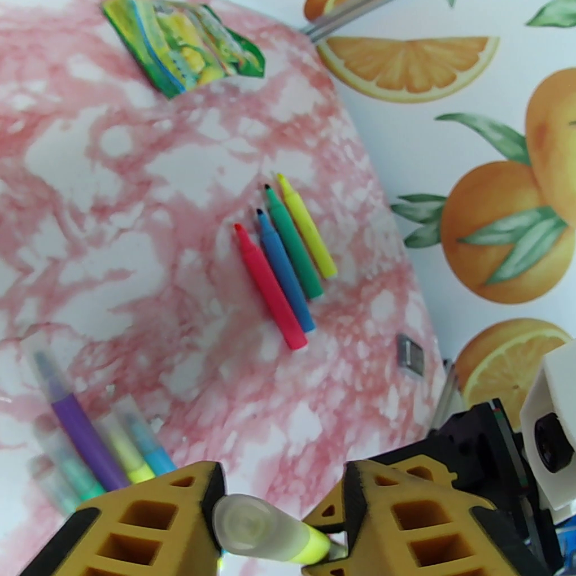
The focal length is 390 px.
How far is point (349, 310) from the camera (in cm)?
42.9
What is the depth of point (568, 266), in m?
0.541
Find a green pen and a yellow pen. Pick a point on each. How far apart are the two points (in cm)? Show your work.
Green pen: at (301, 264), depth ≈ 36.0 cm
Yellow pen: at (296, 207), depth ≈ 37.6 cm
Offset in the image plane ≈ 5.7 cm
Depth offset = 37.6 − 36.0 = 1.6 cm
Distance = √(offset in the image plane² + depth offset²) = √(5.7² + 1.6²) = 5.9 cm
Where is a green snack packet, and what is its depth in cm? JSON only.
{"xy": [181, 44], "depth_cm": 27.7}
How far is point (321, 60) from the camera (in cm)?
59.6
